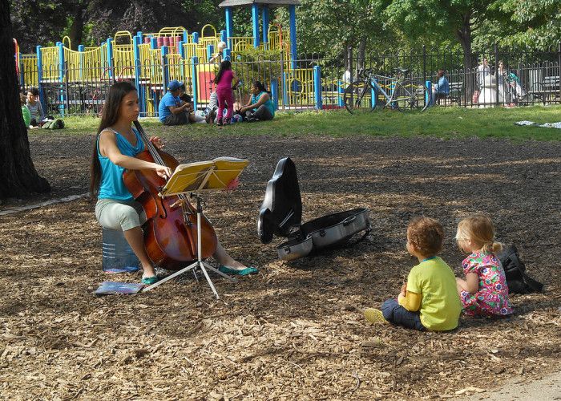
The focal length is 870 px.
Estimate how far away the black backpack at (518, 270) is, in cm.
549.6
